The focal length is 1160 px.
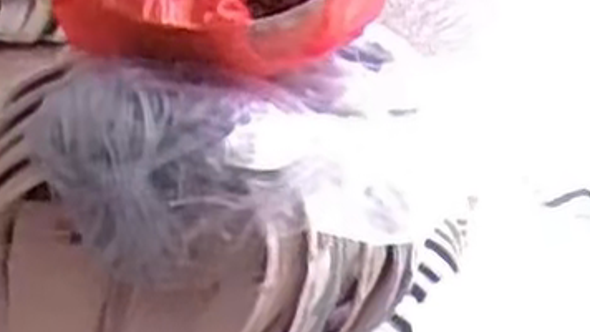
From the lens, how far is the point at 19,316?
899mm

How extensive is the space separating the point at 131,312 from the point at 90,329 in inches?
3.04

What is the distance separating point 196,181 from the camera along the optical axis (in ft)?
2.627

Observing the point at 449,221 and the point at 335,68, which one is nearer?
the point at 335,68

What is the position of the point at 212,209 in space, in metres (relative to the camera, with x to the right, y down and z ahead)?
(-0.056, 0.030, 0.794)

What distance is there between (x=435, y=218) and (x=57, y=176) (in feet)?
1.197

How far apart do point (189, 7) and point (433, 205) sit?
0.301 m

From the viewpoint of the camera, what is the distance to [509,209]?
1175mm

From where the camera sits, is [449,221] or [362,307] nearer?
[362,307]

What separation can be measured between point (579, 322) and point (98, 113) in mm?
552

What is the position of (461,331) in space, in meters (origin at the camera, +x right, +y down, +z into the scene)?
(0.146, 0.145, 1.026)

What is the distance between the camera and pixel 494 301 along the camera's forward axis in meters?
1.073

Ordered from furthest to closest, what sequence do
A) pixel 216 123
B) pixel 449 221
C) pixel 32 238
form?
pixel 449 221, pixel 32 238, pixel 216 123

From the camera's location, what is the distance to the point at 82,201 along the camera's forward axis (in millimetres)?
833

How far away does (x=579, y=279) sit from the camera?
1166 mm

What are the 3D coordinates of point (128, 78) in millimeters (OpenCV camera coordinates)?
(-123, -64, 851)

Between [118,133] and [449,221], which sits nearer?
[118,133]

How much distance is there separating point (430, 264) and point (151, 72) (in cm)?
32.9

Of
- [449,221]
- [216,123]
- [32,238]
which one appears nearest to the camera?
[216,123]

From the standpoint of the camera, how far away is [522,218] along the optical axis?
1.200 m

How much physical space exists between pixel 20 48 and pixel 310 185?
0.746 m

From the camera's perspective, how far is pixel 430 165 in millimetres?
1009

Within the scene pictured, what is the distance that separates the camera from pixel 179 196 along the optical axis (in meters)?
0.812
